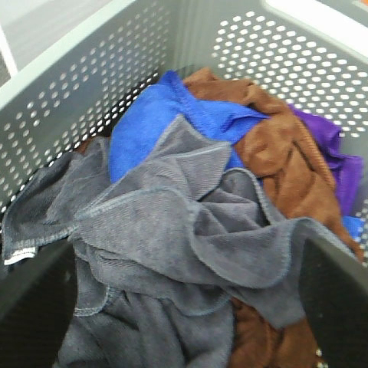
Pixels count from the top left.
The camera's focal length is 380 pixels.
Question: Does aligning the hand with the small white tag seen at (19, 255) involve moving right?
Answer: No.

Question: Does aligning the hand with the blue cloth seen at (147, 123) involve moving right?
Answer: No.

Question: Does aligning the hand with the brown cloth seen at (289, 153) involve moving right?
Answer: Yes.

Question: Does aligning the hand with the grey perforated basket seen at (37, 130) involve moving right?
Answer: No.

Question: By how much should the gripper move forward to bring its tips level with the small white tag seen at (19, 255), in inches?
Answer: 5.1 in forward.

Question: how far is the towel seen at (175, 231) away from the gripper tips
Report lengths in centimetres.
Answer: I'd put it at 12.6 cm.

